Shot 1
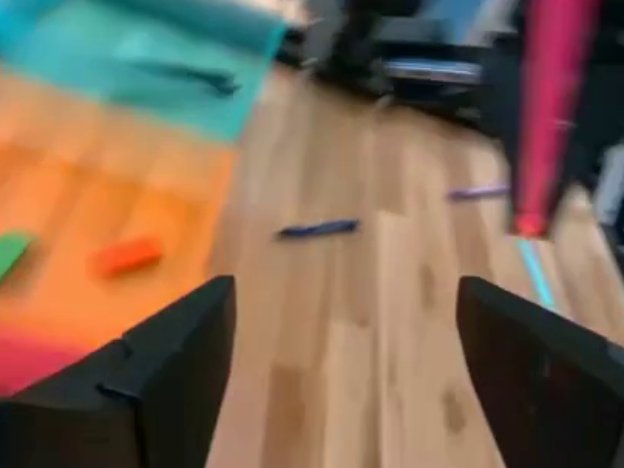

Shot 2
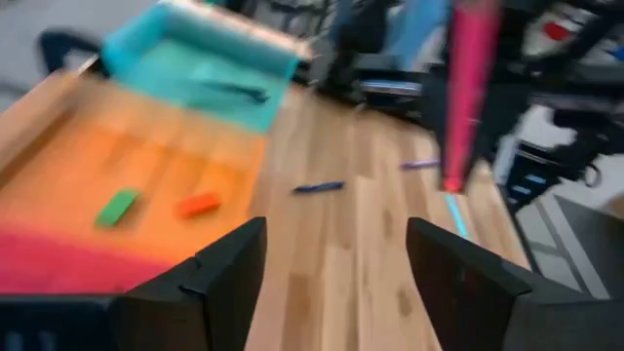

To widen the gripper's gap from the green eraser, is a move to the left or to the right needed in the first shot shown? Right
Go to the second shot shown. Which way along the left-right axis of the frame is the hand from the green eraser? Right
